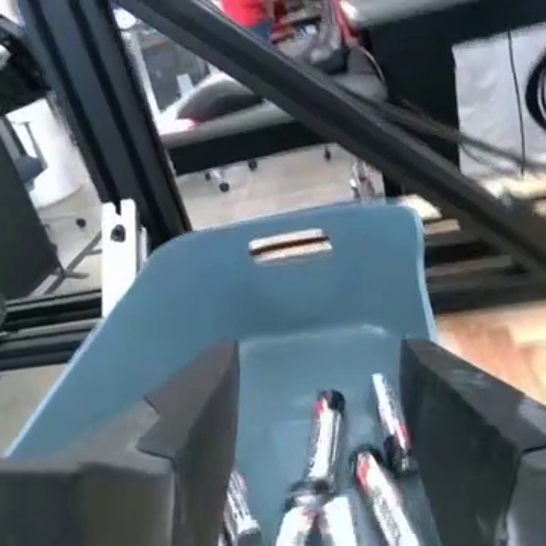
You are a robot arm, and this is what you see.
(1) Give me the side offset to the silvery battery @ column 337, row 516, measured from the fingertips.
Solution: 0.017 m to the right
(2) what depth is the silvery battery @ column 337, row 516 at
(1) 0.104 m
(2) 0.194 m
Solution: 2
(3) To aim straight at the silvery battery @ column 337, row 516, how far up or down in the tool frame should the gripper travel?
(1) 0.102 m down
(2) 0.102 m up
Solution: 1
